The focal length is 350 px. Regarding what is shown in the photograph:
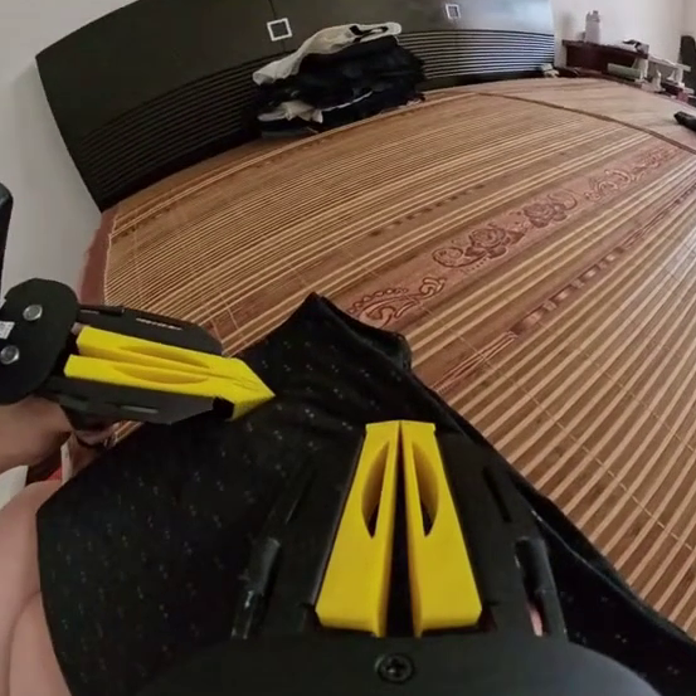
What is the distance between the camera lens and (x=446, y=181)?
0.462 m

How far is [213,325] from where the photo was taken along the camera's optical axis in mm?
351

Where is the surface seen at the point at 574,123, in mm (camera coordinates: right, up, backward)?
(475, 511, -593)

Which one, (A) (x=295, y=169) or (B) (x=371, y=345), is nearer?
(B) (x=371, y=345)

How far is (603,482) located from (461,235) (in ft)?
0.929

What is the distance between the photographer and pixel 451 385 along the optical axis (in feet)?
0.786

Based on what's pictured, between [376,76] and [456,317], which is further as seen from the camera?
[376,76]

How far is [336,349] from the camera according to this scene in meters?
0.261

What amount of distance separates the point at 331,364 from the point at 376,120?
2.578 ft

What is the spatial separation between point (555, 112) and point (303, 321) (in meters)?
0.851

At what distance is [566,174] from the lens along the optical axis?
0.426 meters

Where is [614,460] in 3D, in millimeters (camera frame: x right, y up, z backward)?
(164, -67, -171)

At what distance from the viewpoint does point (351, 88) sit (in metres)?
0.740

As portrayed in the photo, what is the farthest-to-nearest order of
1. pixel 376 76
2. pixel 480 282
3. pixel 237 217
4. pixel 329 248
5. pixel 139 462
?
pixel 376 76 > pixel 237 217 > pixel 329 248 > pixel 480 282 > pixel 139 462

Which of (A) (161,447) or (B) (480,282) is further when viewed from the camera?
(B) (480,282)

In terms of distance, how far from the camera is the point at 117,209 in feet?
2.848

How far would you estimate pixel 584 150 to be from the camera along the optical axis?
0.482 metres

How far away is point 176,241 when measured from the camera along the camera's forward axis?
526 mm

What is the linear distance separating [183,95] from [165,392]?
1.210 m

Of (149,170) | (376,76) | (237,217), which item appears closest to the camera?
(237,217)

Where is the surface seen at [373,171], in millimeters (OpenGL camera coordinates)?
(34, 284, -535)

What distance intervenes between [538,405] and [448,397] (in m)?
0.062

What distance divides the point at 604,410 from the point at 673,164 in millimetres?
604
